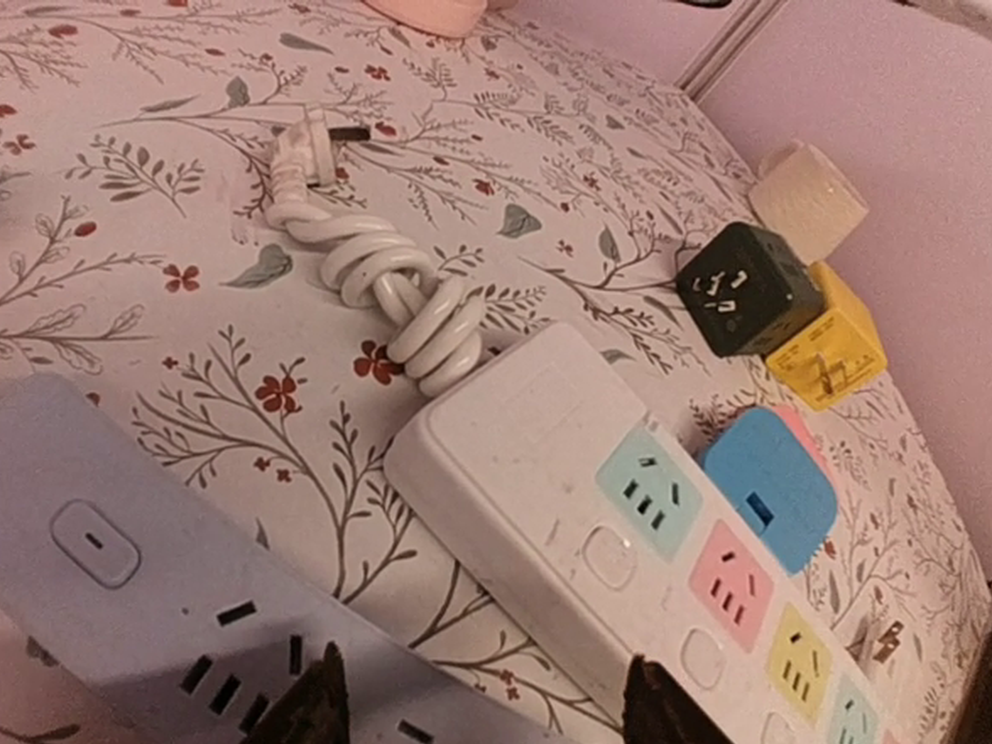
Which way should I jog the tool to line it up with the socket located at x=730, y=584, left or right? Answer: right
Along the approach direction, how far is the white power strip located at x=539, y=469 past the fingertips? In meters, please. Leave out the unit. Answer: 0.064
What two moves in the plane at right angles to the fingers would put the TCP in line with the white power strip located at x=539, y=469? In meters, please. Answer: right by 0.014 and up by 0.006
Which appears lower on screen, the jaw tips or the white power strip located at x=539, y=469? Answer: the jaw tips
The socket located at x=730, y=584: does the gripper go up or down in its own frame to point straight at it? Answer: down
